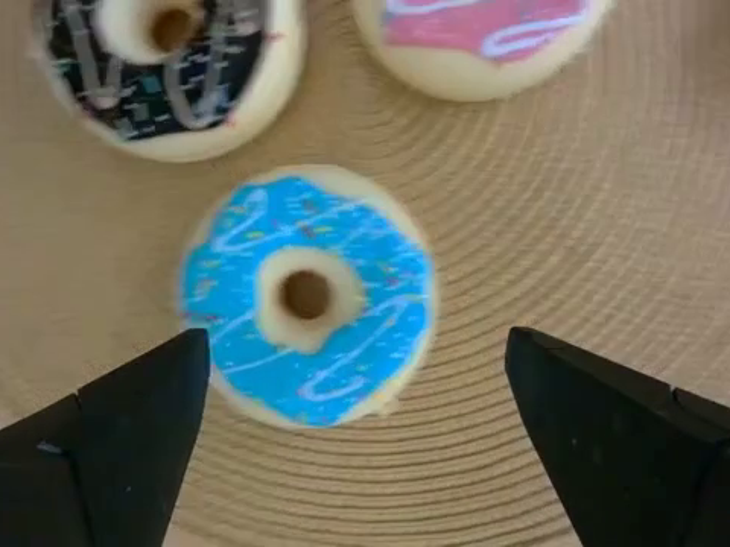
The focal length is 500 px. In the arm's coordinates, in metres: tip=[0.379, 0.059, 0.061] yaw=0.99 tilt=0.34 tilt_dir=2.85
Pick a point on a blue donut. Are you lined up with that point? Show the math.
Blue donut: at (303, 297)
Where the gripper would land: (372, 332)
Gap right in the image ≈ -0.023 m
Gap up in the image ≈ 0.009 m
Image right, in the arm's axes = (cos(yaw), sin(yaw)) = (cos(0.99), sin(0.99)) = (0.549, 0.836)
Image up, in the arm's axes = (-sin(yaw), cos(yaw)) = (-0.836, 0.549)
Move = gap right × image right + gap up × image up = -0.023 × (0.549, 0.836) + 0.009 × (-0.836, 0.549) = (-0.020, -0.014) m
Goal = tip + move = (0.379, 0.059) + (-0.020, -0.014) = (0.359, 0.045) m
Length of the move = √((-0.020)² + (-0.014)²) = 0.024 m
Lined up (within 0.02 m)? 0.024 ≥ 0.02, so no
